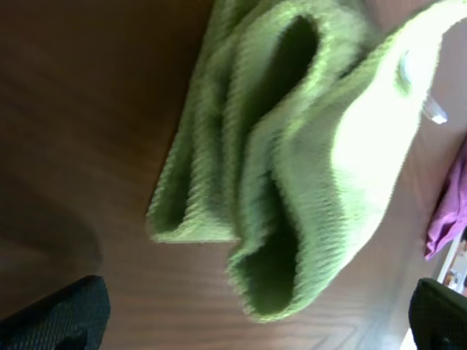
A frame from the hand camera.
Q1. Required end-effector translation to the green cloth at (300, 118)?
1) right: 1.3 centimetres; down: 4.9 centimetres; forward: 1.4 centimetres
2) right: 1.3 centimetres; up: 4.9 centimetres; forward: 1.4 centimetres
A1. 2

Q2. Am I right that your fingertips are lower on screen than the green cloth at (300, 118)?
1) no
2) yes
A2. 2

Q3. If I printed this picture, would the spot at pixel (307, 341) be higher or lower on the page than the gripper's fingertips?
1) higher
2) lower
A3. 2

